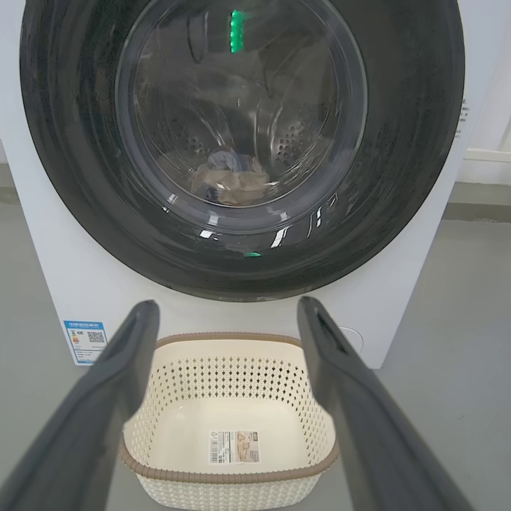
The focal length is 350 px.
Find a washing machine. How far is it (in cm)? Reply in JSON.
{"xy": [237, 132], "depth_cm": 43.4}
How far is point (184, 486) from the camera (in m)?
0.366
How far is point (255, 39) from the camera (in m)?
0.369
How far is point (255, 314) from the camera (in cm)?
55.3
